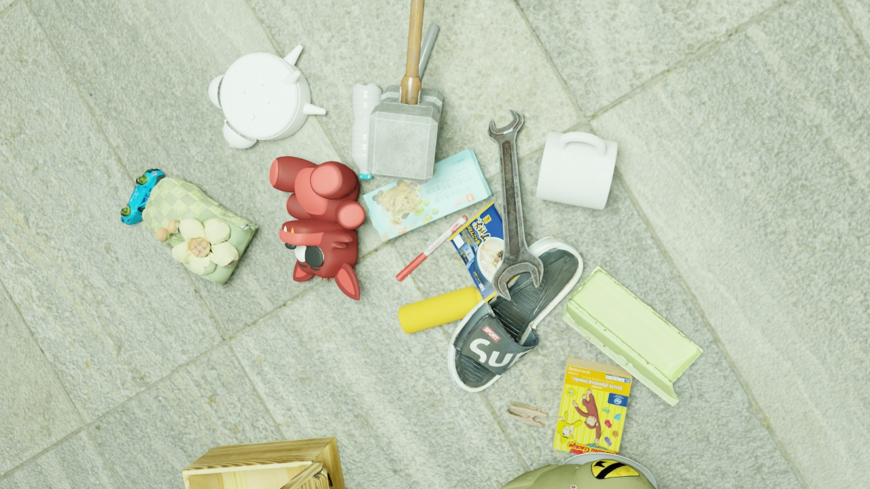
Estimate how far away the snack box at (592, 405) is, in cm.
89.2
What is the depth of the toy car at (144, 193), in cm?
100.5
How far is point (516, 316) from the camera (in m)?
0.84
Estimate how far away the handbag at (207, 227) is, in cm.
95.4
